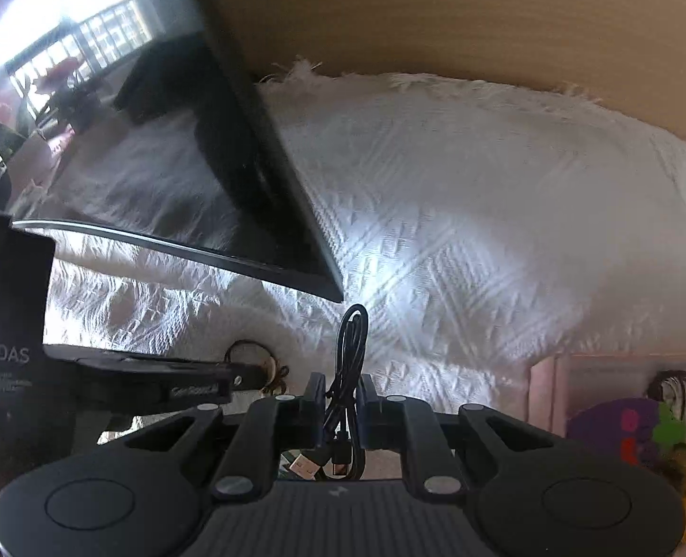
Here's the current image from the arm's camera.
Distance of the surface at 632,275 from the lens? 6.4 inches
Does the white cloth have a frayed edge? Yes, it does
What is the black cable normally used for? Charging or connecting devices
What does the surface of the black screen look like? It is glossy and shows reflections of its surroundings.
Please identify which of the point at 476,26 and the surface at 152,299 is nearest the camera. the point at 476,26
